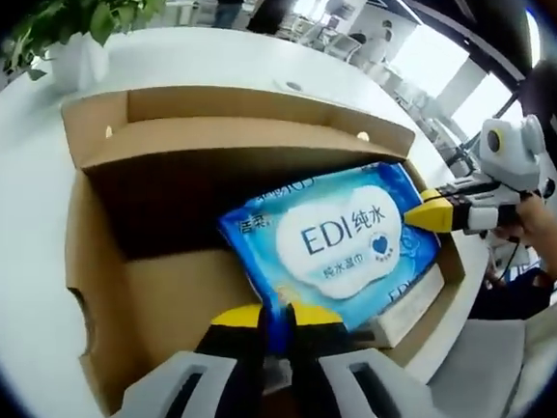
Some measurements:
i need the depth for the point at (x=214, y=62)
Maybe 0.355 metres.

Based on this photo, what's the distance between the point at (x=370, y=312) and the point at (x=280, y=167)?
I get 0.121 metres.

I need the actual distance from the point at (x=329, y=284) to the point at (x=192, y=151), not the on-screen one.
Looks like 0.116 metres.

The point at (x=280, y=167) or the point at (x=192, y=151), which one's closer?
The point at (x=192, y=151) sits closer.

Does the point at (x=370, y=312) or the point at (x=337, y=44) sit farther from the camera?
Looks like the point at (x=337, y=44).

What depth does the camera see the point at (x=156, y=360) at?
The camera is 0.097 metres from the point at (x=156, y=360).

